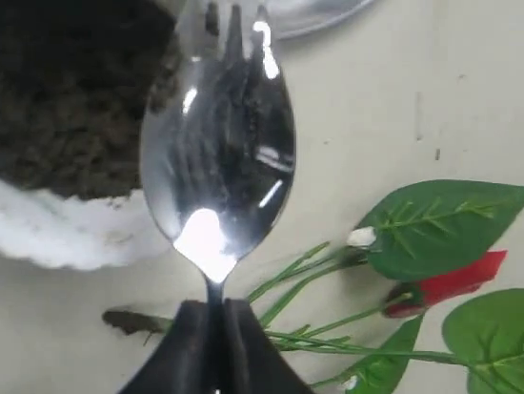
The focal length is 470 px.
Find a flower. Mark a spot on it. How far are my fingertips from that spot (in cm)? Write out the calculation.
Where the fingertips would meet: pixel (215, 334), depth ≈ 12.0 cm
Flower: pixel (465, 280), depth ≈ 35.5 cm
Ahead = object depth − fingertip depth = 35.5 − 12.0 = 23.5 cm
Right of the fingertips ≈ 18.6 cm
Down from the fingertips ≈ 2.1 cm
Total distance = √(ahead² + right² + down²) = √(23.5² + 18.6² + 2.1²) = 30.0 cm
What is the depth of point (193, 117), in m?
0.108
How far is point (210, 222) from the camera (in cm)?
11.1
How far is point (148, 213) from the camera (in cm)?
20.7
